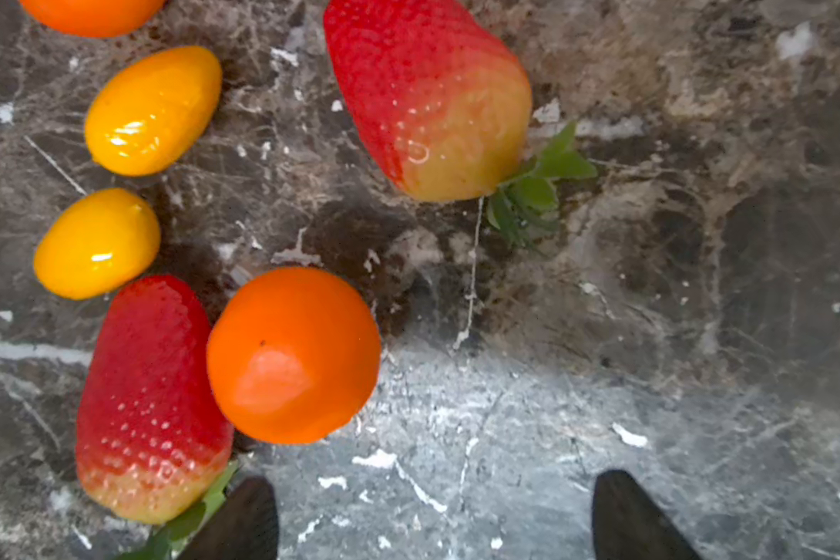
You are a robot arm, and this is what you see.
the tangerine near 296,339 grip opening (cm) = 4
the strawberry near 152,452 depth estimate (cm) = 13
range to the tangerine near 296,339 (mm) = 121
